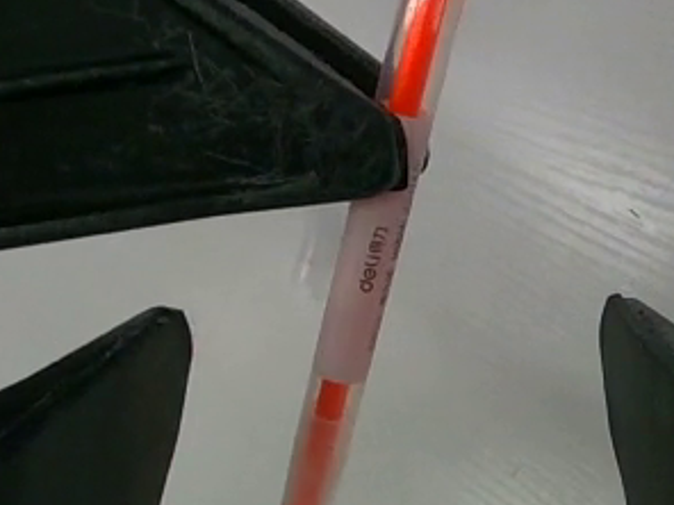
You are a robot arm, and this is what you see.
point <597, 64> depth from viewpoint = 31.5 centimetres.
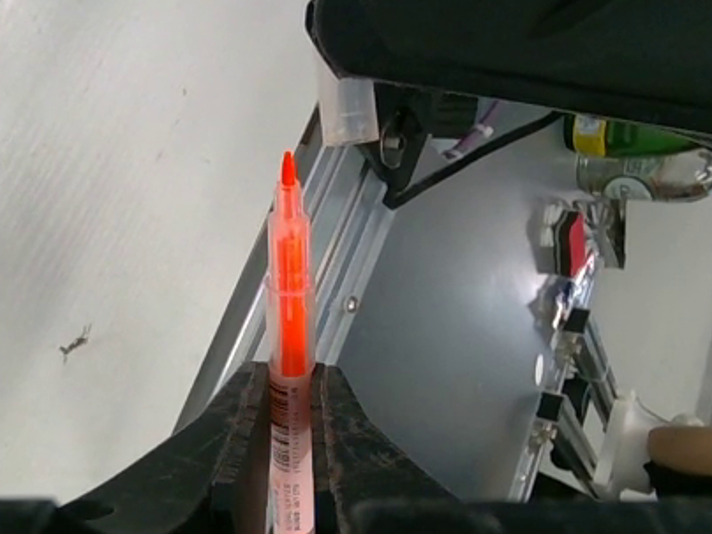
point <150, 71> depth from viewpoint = 27.7 centimetres.
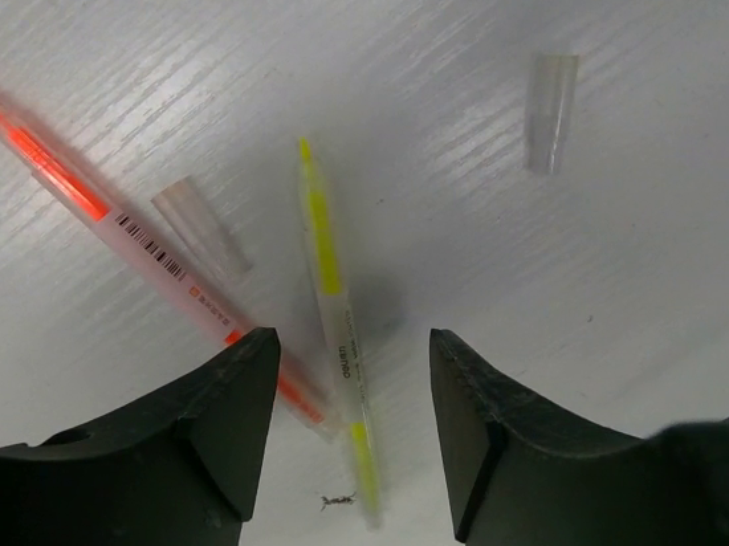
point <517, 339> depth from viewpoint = 17.8 centimetres.
